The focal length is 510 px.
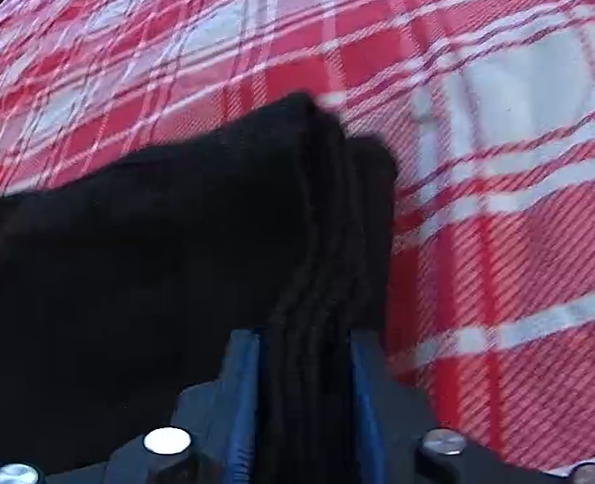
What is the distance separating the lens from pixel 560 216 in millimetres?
126

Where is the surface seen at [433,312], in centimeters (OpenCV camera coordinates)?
(3.7, 1.9, 13.3)

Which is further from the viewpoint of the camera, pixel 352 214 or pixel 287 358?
pixel 352 214

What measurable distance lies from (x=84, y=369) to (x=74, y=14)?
53.7 centimetres

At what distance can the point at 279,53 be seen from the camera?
25.9 cm

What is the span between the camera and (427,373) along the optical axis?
0.408ft

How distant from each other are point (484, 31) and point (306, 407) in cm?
16.1

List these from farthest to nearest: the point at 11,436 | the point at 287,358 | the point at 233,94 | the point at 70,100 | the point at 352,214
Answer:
the point at 70,100, the point at 233,94, the point at 11,436, the point at 352,214, the point at 287,358

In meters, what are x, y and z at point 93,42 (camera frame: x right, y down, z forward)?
(-0.201, -0.193, 0.437)

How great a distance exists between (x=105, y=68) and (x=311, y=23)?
20.3 centimetres

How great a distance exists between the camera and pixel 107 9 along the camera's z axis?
48.0 cm

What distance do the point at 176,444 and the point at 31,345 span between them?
135mm

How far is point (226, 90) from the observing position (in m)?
0.259

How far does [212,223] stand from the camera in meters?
0.156

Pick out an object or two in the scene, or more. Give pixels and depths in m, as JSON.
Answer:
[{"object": "black pants", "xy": [147, 271], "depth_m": 0.169}]

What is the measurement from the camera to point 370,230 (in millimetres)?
147

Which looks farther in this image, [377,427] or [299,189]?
[299,189]

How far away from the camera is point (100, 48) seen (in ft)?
1.361
